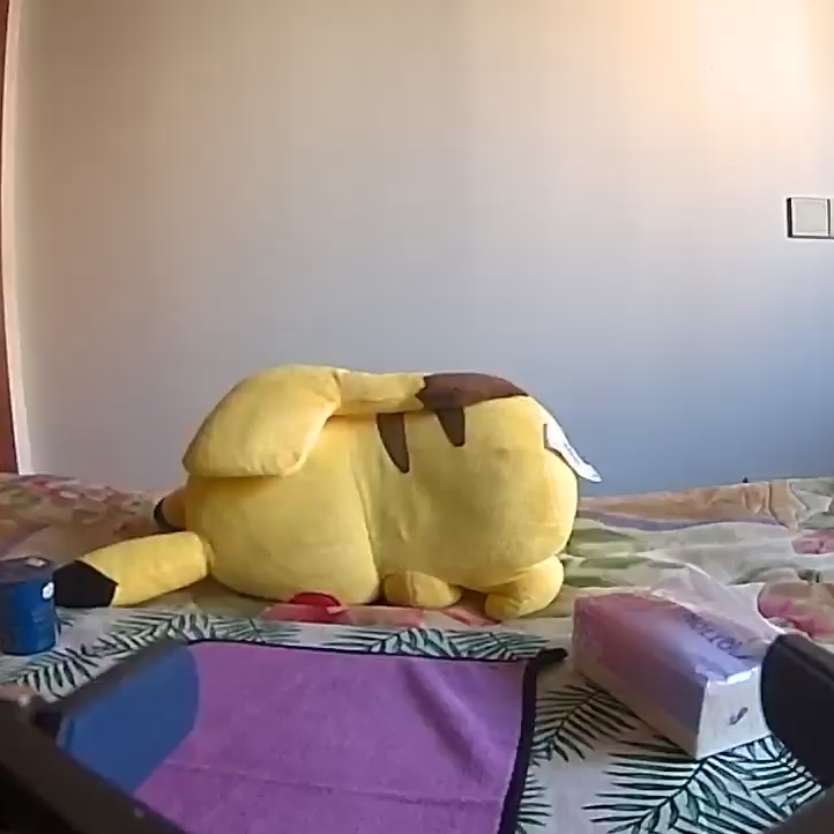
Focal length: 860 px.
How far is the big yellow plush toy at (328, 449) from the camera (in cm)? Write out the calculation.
True size ≈ 21.1 cm
Edges: (324, 593), (331, 367)
Apparent size = √((331 − 324)² + (593 − 367)²) = 226 px
Distance from the camera = focal length × true size / apparent size = 860 × 21.1 / 226 = 80.3 cm
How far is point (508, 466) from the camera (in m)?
0.750
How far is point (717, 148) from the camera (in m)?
1.617
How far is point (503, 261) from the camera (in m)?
1.716
